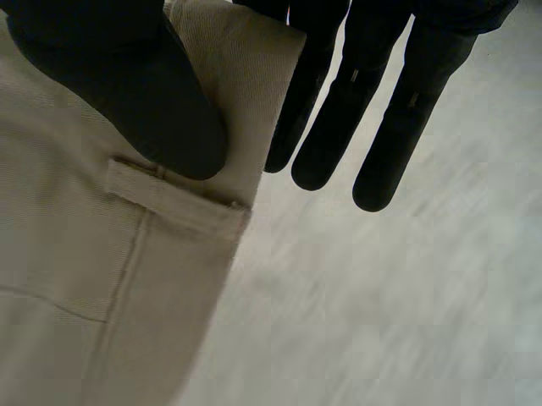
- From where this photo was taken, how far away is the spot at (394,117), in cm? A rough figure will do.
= 12
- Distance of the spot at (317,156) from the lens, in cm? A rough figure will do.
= 14
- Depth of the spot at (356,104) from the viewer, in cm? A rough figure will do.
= 13
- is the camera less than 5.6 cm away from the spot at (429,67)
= No
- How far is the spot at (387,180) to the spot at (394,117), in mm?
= 24
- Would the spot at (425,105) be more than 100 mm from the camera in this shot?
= Yes
